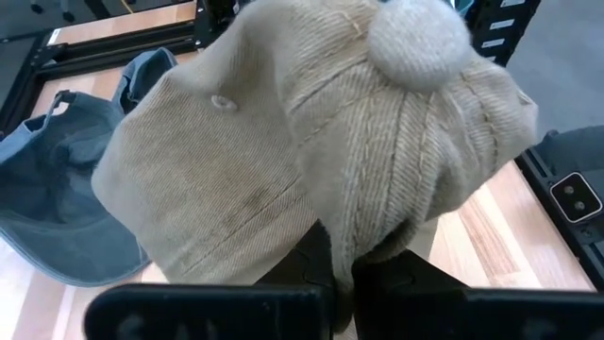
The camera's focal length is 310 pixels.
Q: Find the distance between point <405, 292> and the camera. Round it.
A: Somewhere near 5 cm.
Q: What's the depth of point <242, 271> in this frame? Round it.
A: 12 cm.
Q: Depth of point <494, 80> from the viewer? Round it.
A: 7 cm or so.
